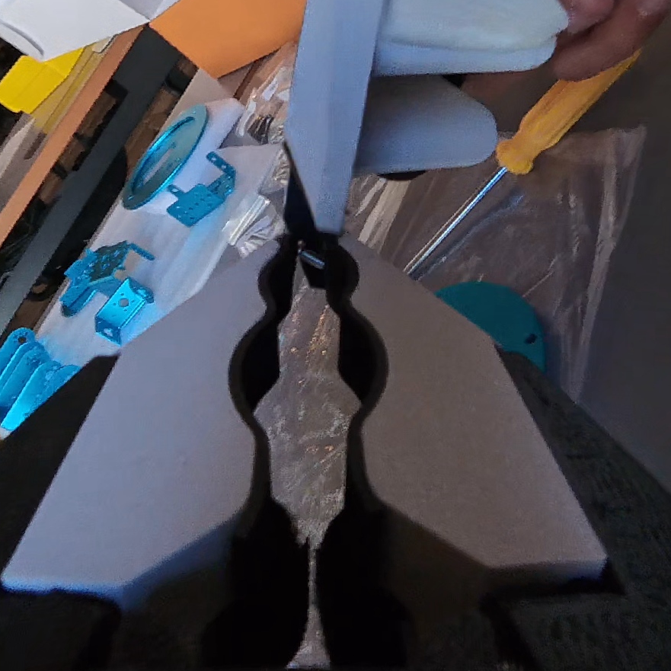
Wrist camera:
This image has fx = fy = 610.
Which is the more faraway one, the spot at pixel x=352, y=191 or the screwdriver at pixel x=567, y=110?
The spot at pixel x=352, y=191 is deeper.
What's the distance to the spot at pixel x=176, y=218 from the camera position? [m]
Somewhere near 0.514 m.
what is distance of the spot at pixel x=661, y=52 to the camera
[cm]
24.6 cm, roughly.
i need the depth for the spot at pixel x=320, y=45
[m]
Depth: 0.125 m.
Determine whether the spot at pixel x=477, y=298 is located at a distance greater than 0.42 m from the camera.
no
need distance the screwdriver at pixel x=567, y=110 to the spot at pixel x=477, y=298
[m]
I'd say 0.086 m.
